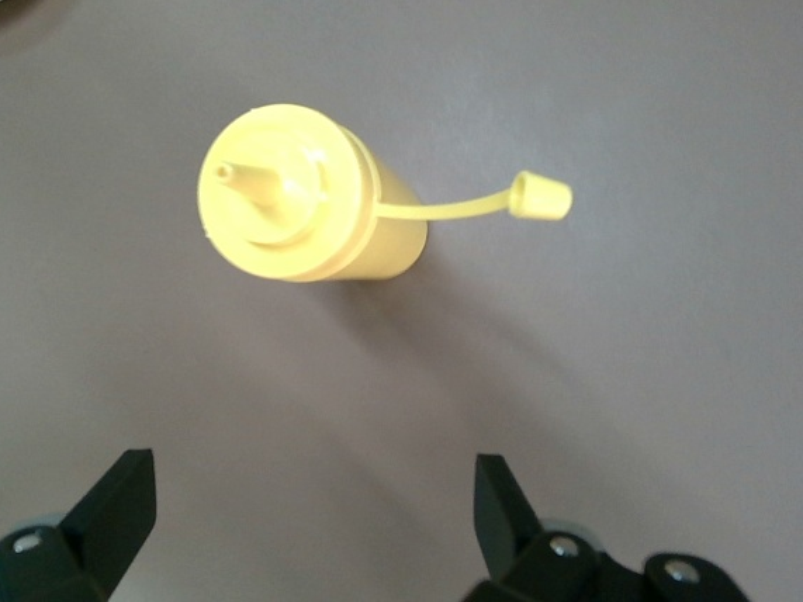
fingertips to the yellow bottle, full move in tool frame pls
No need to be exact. 0.01 metres to the left, 0.08 metres up, 0.02 metres forward.
